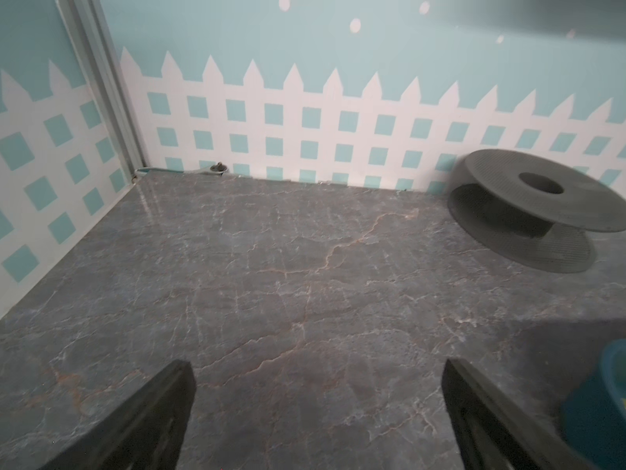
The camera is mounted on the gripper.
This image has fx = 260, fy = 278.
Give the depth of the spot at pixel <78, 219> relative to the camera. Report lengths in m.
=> 0.37
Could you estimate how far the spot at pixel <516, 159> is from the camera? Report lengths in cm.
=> 41
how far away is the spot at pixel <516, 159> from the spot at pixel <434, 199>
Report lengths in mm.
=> 136
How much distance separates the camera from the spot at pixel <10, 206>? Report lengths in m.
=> 0.29
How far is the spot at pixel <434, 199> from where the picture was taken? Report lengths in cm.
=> 43
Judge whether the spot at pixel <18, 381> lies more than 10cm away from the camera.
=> yes
